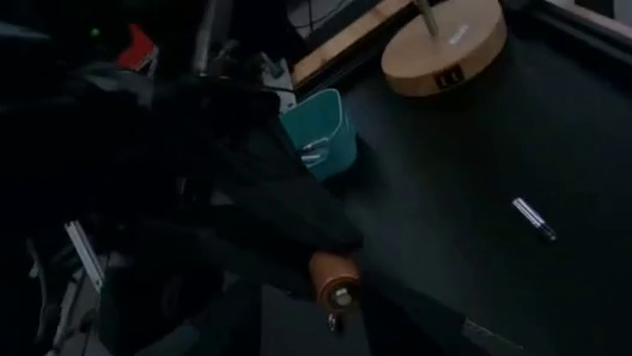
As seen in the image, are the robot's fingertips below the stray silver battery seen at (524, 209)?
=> Yes
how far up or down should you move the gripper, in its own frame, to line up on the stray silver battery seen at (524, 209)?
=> Down by 44 millimeters
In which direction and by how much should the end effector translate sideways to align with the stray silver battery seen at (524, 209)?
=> Right by 186 millimeters
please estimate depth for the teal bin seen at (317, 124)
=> Approximately 516 millimeters
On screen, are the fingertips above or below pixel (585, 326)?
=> Above
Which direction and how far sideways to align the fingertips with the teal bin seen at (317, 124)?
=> Right by 49 millimeters
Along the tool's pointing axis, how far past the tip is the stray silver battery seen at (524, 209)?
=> Approximately 189 millimeters
